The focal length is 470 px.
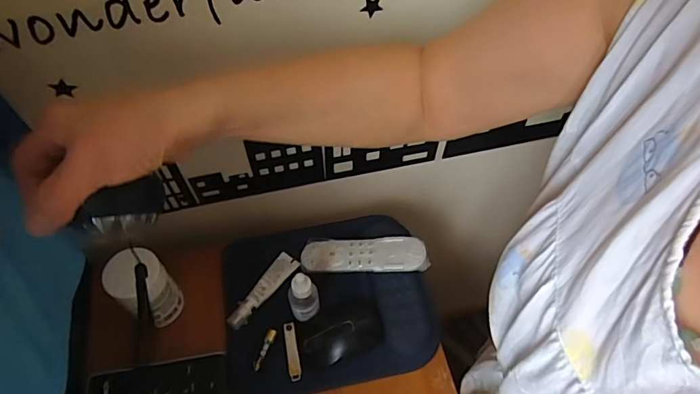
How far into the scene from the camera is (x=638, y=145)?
8.37 inches

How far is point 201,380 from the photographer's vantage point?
501mm

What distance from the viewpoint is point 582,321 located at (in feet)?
0.77

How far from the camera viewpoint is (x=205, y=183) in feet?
1.91

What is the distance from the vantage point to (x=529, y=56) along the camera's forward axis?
0.29 m

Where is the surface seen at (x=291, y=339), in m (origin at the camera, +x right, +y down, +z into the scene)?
(-0.066, 0.160, 0.527)

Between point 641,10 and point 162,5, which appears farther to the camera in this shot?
point 162,5

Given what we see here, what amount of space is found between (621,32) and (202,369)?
0.49 meters

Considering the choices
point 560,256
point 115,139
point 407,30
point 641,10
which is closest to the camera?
point 641,10

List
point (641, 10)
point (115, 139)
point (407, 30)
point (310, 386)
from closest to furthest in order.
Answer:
point (641, 10) < point (115, 139) < point (407, 30) < point (310, 386)

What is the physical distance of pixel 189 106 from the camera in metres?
0.30

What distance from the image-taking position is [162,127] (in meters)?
0.29

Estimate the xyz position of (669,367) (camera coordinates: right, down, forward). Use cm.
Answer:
(12.3, 6.6, 18.0)

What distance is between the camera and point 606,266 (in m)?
0.22

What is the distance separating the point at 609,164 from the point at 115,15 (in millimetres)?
379

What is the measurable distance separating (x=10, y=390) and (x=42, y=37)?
277 millimetres

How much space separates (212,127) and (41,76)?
0.710 ft

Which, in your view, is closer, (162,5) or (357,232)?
(162,5)

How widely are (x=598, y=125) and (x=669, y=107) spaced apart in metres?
0.05

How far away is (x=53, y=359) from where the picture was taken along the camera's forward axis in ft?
1.30

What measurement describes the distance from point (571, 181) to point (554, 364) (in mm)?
102

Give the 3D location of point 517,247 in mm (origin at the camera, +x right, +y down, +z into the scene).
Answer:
(107, 32, 300)

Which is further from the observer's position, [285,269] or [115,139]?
[285,269]
